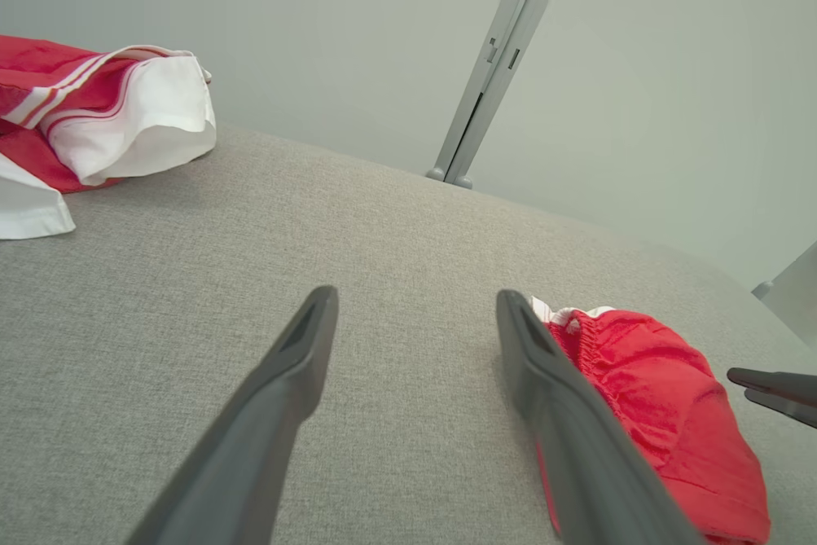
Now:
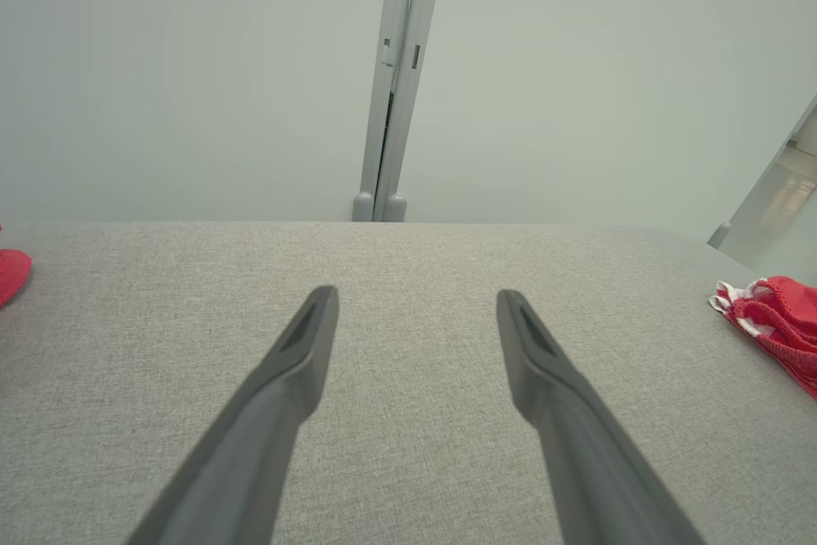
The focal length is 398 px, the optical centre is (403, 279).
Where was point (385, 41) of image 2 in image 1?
[491, 40]
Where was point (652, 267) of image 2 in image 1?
[677, 275]
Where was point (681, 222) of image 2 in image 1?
[725, 271]
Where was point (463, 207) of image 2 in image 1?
[522, 204]
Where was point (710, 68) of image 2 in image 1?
[785, 128]
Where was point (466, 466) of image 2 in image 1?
[492, 336]
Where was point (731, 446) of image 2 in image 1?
hidden
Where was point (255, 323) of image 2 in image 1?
[360, 215]
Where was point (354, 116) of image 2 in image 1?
[447, 99]
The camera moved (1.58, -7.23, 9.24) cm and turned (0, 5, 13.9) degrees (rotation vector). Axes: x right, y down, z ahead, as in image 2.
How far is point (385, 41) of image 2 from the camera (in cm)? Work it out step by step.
Match in image 1: (491, 40)
Lens distortion: small
Corrected for the turn = (491, 40) rotated by (0, -5, -13.9) degrees = (396, 32)
Disparity in x = 396 - 385 = 11 px
Pixels from centre = 396 - 403 = -7 px
Depth = (focal length · move right - pixels from centre · move ahead) / disparity = (398 · 1.58 - (-7) · 9.24) / 11 = (628.84 - (-64.68)) / 11 = 693.52 / 11 = 63.0 cm
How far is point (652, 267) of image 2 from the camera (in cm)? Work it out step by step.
Match in image 1: (677, 275)
Lens distortion: small
Corrected for the turn = (677, 275) rotated by (0, -5, -13.9) degrees = (621, 217)
Disparity in y = 217 - 267 = -50 px
Pixels from centre = 217 - 279 = -62 px
Depth = (focal length · move down - pixels from centre · move ahead) / disparity = (398 · (-7.23) - (-62) · 9.24) / (-50) = (-2877.54 - (-572.88)) / (-50) = -2304.66 / (-50) = 46.1 cm
